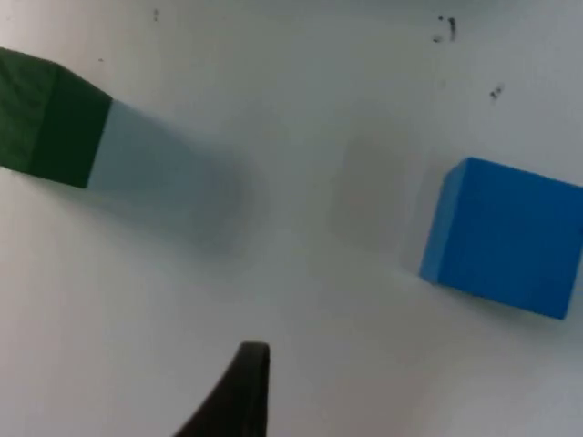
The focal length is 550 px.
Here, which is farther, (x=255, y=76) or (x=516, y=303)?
(x=255, y=76)

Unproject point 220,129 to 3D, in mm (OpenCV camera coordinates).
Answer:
(-35, -53, 281)

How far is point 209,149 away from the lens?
281mm

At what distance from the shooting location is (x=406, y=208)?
268 millimetres

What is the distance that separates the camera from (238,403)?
0.291 ft

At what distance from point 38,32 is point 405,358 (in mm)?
251

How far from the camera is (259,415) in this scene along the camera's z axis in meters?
0.10

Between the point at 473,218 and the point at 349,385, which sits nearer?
the point at 473,218

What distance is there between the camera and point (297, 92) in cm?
27.8

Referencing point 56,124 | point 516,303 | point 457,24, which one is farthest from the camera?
point 457,24

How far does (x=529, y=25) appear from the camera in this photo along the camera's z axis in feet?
0.88

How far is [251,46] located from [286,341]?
0.15m

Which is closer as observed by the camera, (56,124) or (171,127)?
(56,124)

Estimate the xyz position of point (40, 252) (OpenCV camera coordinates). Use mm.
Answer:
(-128, 9, 286)

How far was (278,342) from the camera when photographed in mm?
269

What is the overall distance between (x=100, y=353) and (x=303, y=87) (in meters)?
0.17

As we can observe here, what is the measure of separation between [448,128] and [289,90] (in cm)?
8.0

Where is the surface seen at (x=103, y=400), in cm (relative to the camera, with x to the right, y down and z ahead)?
(-9.2, 8.2, 27.7)

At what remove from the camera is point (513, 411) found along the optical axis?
256 millimetres

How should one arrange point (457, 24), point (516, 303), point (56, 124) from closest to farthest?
point (516, 303) < point (56, 124) < point (457, 24)

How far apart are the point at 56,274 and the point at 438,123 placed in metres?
0.20

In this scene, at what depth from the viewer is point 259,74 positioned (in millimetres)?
281

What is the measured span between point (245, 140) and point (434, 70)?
0.10 meters
